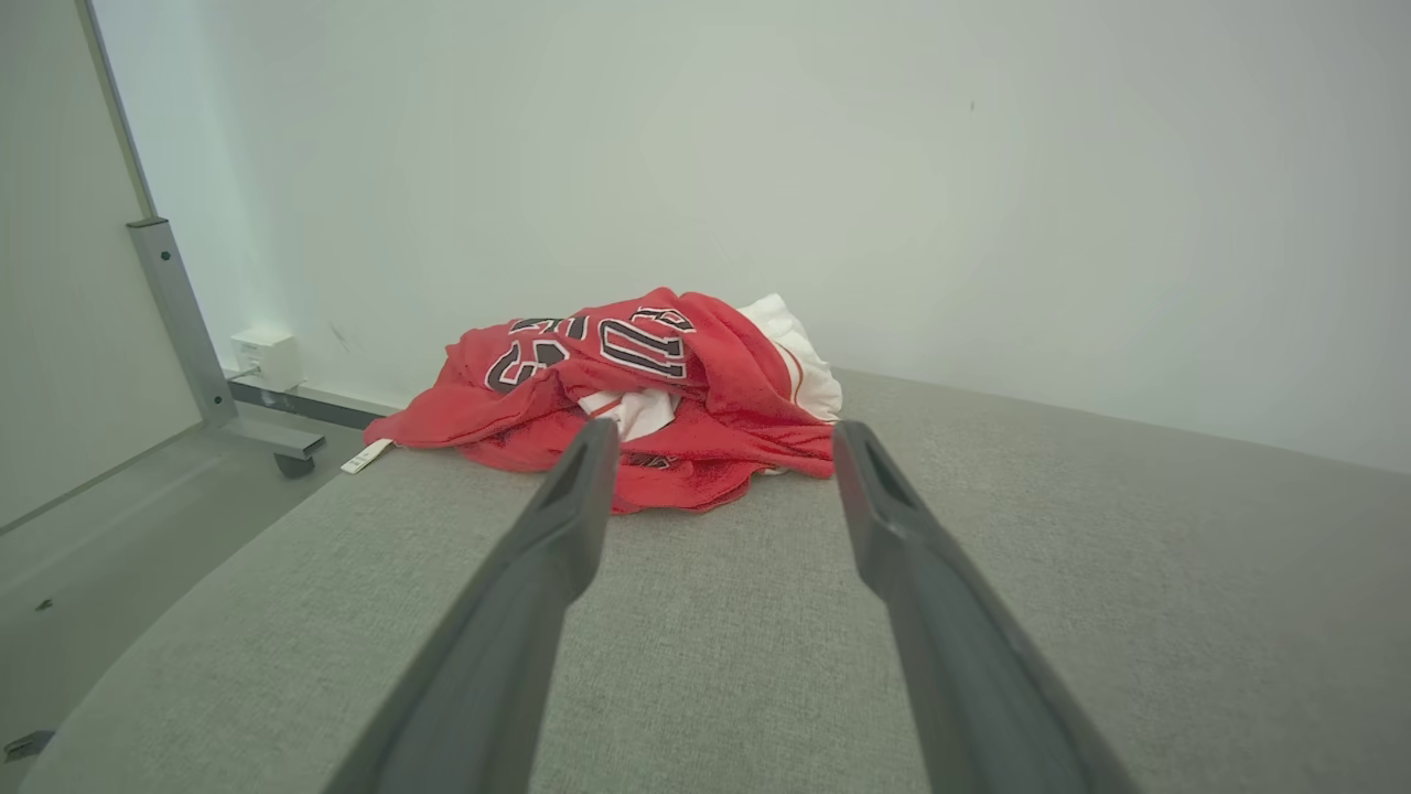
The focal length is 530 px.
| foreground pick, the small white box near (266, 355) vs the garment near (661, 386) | The garment. |
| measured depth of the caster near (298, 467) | 74 cm. |
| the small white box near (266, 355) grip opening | 9 cm. |
